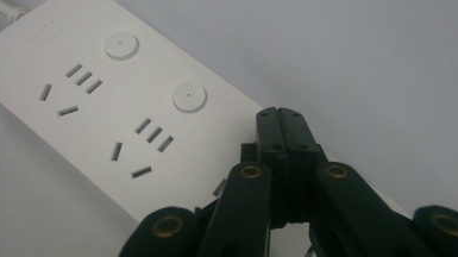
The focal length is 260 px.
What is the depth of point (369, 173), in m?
0.14
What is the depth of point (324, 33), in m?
0.17
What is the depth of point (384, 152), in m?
0.15
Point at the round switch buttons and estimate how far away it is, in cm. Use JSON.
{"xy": [189, 96], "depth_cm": 11.2}
